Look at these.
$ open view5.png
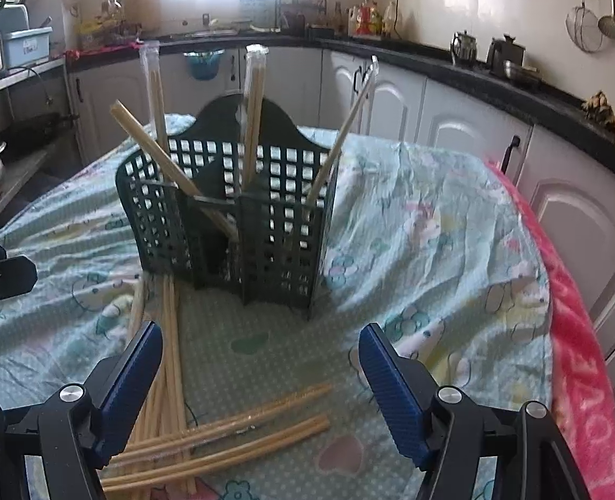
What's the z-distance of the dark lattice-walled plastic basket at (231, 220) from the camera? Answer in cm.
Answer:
Depth: 24.9 centimeters.
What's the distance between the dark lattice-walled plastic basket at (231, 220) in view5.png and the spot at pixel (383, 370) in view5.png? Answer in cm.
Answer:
The distance is about 18.0 centimeters.
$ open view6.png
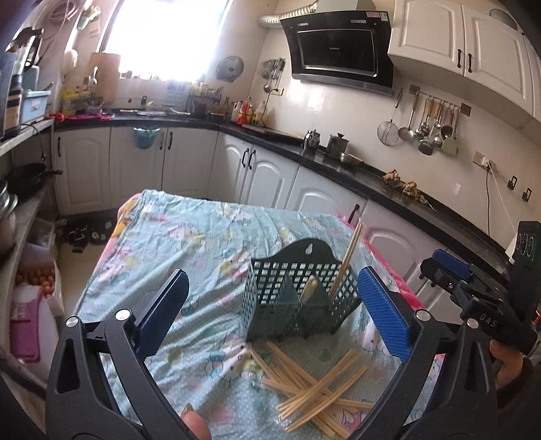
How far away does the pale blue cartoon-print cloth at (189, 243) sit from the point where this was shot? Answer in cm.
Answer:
The camera is 45.9 centimeters from the pale blue cartoon-print cloth at (189, 243).
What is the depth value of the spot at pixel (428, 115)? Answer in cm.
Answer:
88.9 centimeters from the camera.
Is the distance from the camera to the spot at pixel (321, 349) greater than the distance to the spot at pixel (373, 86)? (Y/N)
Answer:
N
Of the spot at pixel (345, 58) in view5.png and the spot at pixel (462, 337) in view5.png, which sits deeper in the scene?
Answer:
The spot at pixel (345, 58) in view5.png sits farther back.
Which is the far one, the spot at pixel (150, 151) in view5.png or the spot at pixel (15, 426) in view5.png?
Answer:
That would be the spot at pixel (150, 151) in view5.png.
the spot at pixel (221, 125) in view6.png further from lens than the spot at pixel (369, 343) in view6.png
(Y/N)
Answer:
Y
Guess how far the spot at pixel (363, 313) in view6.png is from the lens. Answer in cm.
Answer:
Maybe 39.0 centimeters.
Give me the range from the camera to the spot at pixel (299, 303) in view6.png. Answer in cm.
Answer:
Maybe 25.7 centimeters.
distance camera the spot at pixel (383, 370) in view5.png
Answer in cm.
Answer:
Roughly 10.3 centimeters.
